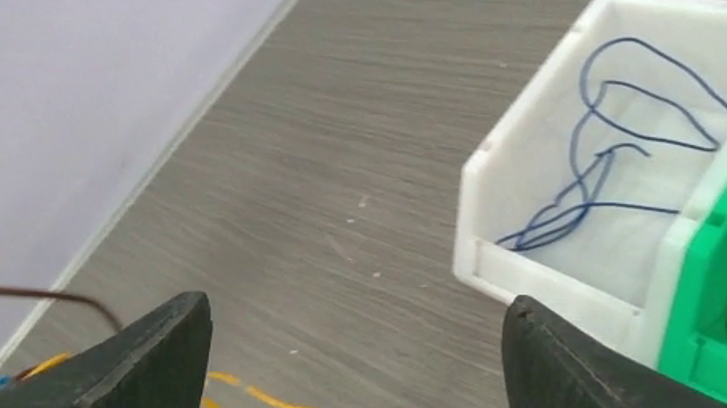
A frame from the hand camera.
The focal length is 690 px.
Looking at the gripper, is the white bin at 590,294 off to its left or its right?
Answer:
right
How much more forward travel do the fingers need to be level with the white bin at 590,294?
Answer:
102 mm
